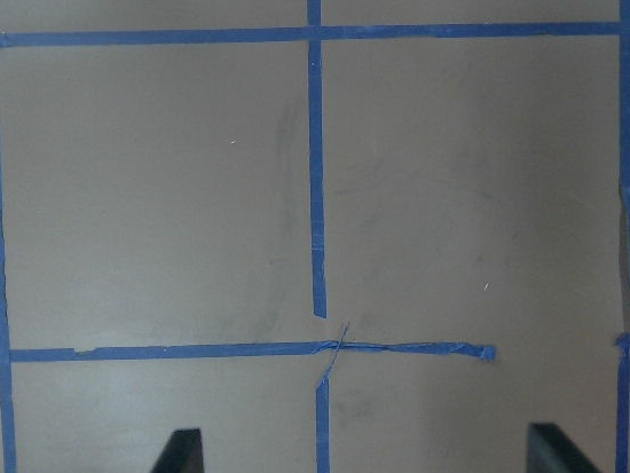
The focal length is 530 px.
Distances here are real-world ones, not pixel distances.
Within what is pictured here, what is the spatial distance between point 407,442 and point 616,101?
0.31 metres

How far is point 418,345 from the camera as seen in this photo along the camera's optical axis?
1.343ft

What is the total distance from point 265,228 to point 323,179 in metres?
0.06

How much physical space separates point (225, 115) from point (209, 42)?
0.177 ft

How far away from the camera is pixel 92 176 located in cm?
40.4

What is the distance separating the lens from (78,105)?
0.40 m

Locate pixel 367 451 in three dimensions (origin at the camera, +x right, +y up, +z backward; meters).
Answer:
(0.041, -0.169, -0.414)

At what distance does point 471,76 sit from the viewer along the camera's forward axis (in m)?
0.40

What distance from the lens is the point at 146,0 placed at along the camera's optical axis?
0.40 meters

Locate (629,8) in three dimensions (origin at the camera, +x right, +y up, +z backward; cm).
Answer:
(23.6, 17.1, -39.7)

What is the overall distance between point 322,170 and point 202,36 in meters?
0.13

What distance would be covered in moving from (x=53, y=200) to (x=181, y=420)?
0.19m

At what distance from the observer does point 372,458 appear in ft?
1.36

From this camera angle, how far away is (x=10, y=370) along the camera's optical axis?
0.41m

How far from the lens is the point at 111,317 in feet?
1.34

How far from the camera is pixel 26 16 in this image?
398mm

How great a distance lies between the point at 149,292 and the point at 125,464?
137 millimetres

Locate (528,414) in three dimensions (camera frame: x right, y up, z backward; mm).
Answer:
(167, -139, -412)
